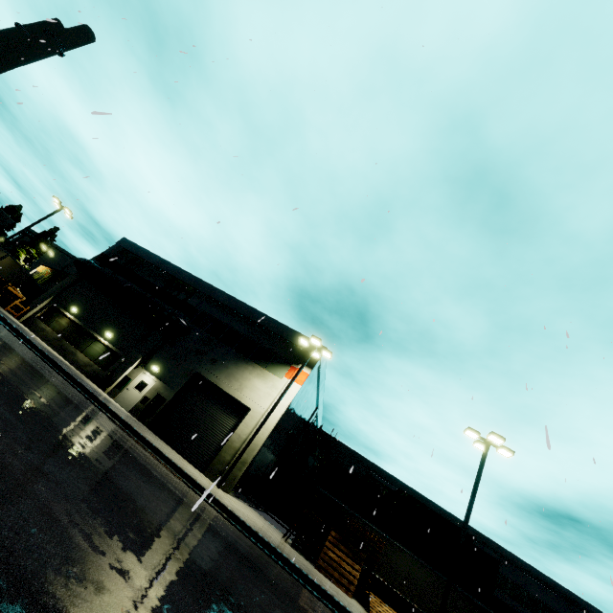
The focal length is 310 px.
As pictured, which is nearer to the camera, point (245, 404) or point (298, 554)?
point (298, 554)

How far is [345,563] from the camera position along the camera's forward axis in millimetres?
14633

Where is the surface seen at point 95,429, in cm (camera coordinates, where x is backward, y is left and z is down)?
(-908, 626, 365)

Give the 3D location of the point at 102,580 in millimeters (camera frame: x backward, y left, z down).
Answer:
(-2932, 1956, 2625)

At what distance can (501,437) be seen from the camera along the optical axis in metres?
16.0

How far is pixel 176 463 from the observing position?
13.1 m

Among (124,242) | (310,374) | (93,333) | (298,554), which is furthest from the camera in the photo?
(124,242)

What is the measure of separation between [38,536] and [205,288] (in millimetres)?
24187

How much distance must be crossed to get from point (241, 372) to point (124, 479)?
15.2 meters

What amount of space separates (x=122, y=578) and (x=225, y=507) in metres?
9.72

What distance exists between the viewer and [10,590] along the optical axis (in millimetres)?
2125

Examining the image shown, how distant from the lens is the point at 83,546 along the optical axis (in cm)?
323

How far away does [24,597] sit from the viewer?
7.08ft

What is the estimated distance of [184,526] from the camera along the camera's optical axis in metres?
6.56

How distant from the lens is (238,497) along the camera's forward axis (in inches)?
798

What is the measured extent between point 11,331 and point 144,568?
59.8 feet

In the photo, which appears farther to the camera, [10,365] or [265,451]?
[265,451]

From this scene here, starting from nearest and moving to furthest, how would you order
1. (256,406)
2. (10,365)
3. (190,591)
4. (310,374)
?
(190,591) < (10,365) < (256,406) < (310,374)

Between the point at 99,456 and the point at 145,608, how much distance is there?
4805 millimetres

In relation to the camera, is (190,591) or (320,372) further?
(320,372)

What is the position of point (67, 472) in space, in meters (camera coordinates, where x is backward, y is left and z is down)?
(-4.70, 3.66, 2.55)

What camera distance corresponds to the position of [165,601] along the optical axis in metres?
3.38

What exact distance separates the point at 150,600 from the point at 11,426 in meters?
3.54
